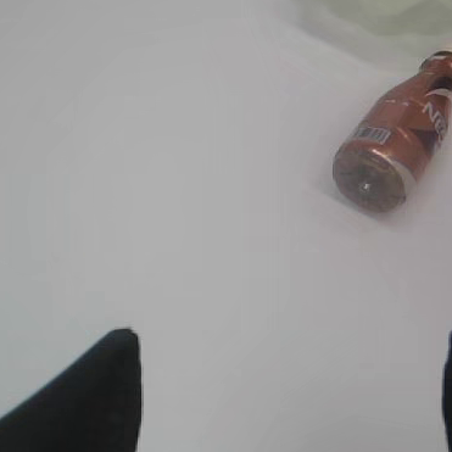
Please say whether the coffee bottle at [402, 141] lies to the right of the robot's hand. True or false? true
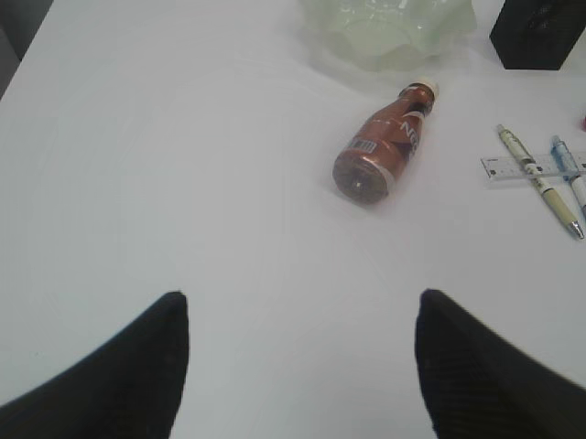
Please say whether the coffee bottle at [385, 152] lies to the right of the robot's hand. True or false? true
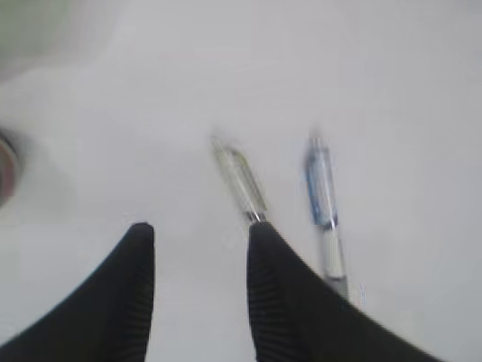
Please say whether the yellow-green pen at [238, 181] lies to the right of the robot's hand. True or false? true
